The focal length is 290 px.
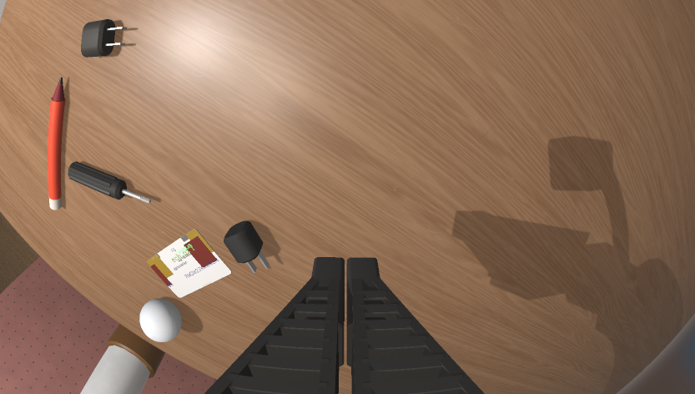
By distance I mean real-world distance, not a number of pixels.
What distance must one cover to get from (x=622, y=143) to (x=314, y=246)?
0.32 meters

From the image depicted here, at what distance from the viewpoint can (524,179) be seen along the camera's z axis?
8.45 inches

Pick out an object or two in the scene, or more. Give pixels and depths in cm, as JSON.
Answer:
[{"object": "card", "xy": [188, 264], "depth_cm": 24.7}, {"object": "screwdriver", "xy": [101, 182], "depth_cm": 19.3}, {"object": "charger", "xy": [98, 38], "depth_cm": 14.3}, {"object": "ball", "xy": [160, 320], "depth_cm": 23.3}, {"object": "marker", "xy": [55, 146], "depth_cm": 18.2}, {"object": "plug", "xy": [245, 244], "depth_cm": 20.8}]

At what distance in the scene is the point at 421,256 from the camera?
244 millimetres

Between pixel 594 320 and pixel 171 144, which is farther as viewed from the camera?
pixel 594 320

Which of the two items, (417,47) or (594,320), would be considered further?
(594,320)

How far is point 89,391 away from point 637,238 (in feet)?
2.41

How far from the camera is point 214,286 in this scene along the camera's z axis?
25.8cm

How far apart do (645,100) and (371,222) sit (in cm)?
31.7

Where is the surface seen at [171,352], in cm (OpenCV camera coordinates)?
(-24.2, 21.5, 31.4)

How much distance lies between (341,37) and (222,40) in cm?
8.3

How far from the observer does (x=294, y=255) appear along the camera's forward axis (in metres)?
0.24

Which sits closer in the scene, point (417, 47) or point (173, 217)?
point (417, 47)

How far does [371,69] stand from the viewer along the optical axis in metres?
0.18

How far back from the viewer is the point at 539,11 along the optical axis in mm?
158

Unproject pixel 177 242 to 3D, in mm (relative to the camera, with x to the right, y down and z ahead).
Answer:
(-157, 42, 237)

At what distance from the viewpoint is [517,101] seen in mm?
189

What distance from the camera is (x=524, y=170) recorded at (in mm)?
212
